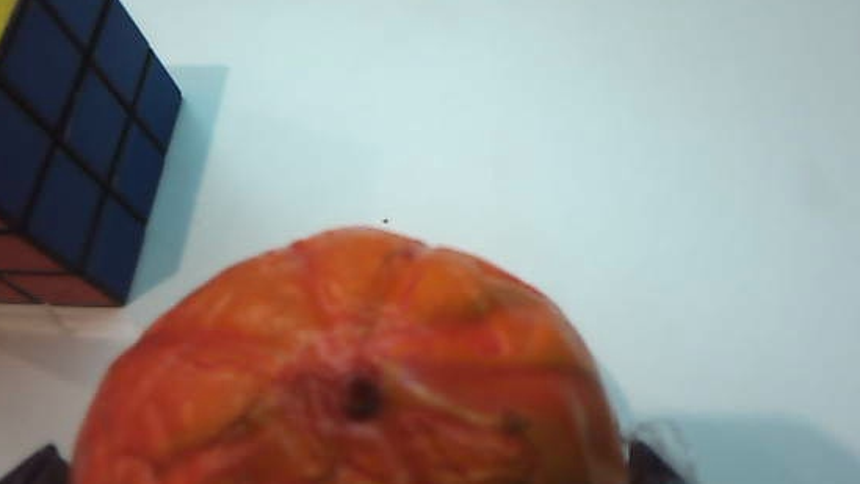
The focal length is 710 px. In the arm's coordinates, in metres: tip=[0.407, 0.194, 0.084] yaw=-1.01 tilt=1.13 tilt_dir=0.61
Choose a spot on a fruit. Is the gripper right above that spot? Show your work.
Fruit: pixel (368, 392)
Spot straight below the gripper: (351, 455)
Error right in the image ≈ 0.006 m
Error up in the image ≈ 0.001 m
Image right, in the arm's axes = (cos(yaw), sin(yaw)) = (cos(-1.01), sin(-1.01)) = (0.532, -0.847)
Image up, in the arm's axes = (-sin(yaw), cos(yaw)) = (0.847, 0.532)
Move = error right × image right + error up × image up = 0.006 × (0.532, -0.847) + 0.001 × (0.847, 0.532) = (0.004, -0.005) m
Target = tip + move = (0.407, 0.194) + (0.004, -0.005) = (0.411, 0.189) m
Distance to move = √(0.004² + (-0.005)²) = 0.006 m
Lined up (within 0.02 m)? 0.006 < 0.02, so yes
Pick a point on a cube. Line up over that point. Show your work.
Cube: pixel (44, 102)
Spot straight below the gripper: (351, 455)
Error right in the image ≈ -0.059 m
Error up in the image ≈ 0.060 m
Image right, in the arm's axes = (cos(yaw), sin(yaw)) = (cos(-1.01), sin(-1.01)) = (0.532, -0.847)
Image up, in the arm's axes = (-sin(yaw), cos(yaw)) = (0.847, 0.532)
Move = error right × image right + error up × image up = -0.059 × (0.532, -0.847) + 0.060 × (0.847, 0.532) = (0.019, 0.082) m
Target = tip + move = (0.407, 0.194) + (0.019, 0.082) = (0.426, 0.276) m
Distance to move = √(0.019² + 0.082²) = 0.084 m
Lined up before the move (within 0.02 m)? 0.084 ≥ 0.02, so no
